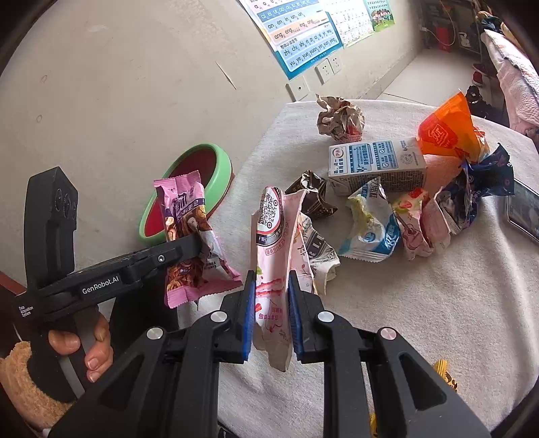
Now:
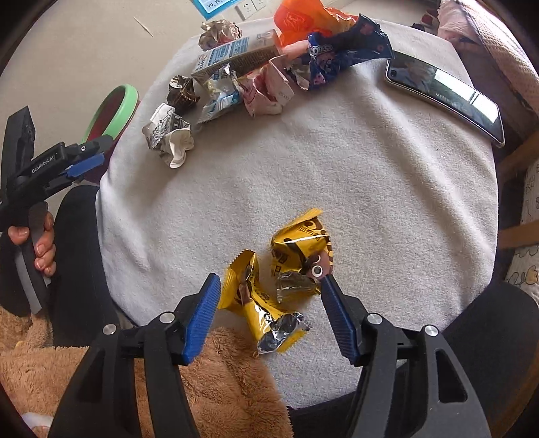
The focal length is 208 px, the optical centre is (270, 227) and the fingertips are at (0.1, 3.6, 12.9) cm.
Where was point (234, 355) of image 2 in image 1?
out of view
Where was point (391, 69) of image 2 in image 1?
[511, 205]
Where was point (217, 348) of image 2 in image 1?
out of view
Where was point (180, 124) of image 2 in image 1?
[322, 246]
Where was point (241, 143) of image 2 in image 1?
[392, 286]
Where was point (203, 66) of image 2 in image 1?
[344, 170]
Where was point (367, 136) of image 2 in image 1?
[491, 288]
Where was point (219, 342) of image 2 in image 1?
out of view
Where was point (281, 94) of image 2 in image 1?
[441, 244]
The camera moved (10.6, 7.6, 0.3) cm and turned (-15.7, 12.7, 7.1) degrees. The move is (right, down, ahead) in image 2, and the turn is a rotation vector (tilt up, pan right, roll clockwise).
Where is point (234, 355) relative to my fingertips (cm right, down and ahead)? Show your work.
In image 1: out of view, so can't triangulate
Estimated depth: about 14.9 cm
Right of the camera: about -3.0 cm
Down from the camera: about 10.9 cm
Offset = (right, down, depth) - fingertips = (-3.0, 10.9, 14.9) - (0.1, 3.6, 12.9) = (-3.1, 7.3, 2.0) cm
Would the fingertips close on that exact spot? no
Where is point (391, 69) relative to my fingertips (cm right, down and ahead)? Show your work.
In image 1: (511, 205)
Lens distortion: too large to triangulate
Estimated depth: about 14.6 cm
Right of the camera: about 13.2 cm
Down from the camera: about -17.1 cm
Offset = (right, down, depth) - fingertips = (13.2, -17.1, 14.6) - (0.1, 3.6, 12.9) = (13.1, -20.7, 1.7) cm
Would the fingertips close on that exact spot? no
